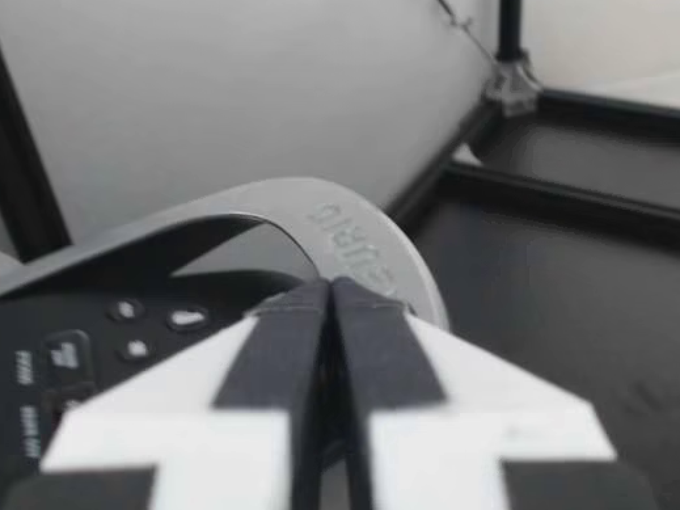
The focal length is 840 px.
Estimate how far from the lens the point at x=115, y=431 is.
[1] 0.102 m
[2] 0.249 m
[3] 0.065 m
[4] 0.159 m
3
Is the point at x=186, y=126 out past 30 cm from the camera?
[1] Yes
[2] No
1
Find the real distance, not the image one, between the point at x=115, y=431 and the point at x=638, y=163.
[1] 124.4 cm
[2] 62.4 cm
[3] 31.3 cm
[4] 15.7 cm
2
